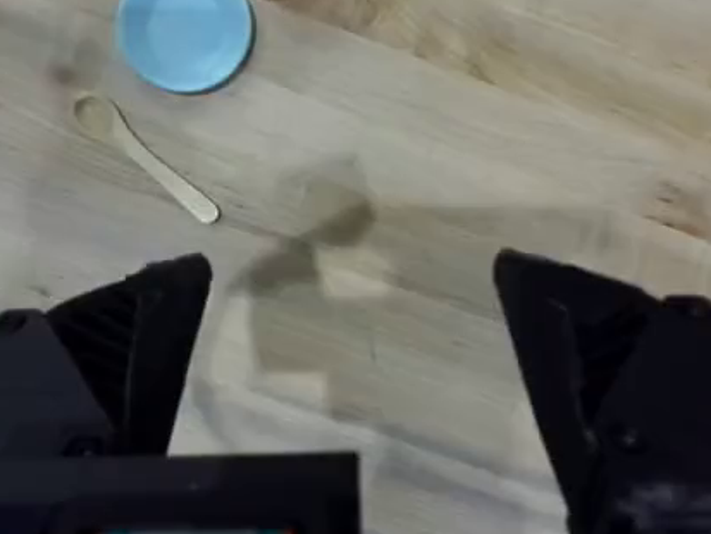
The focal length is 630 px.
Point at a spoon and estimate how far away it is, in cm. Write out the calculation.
Pixel: (95, 111)
Edges: (78, 97), (203, 222)
Size in pixels = sqrt((203 - 78)^2 + (222 - 97)^2) = 177 px
True size ≈ 10.8 cm
Distance from the camera = focal length * true size / size in pixels = 630 * 10.8 / 177 = 38.4 cm
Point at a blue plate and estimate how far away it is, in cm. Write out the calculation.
Pixel: (185, 9)
Edges: (117, 25), (252, 25)
Size in pixels = 252 - 117 = 135 px
True size ≈ 8.0 cm
Distance from the camera = focal length * true size / size in pixels = 630 * 8.0 / 135 = 37.3 cm
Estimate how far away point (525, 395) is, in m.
0.391
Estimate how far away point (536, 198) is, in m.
0.392
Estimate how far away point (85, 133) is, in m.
0.382
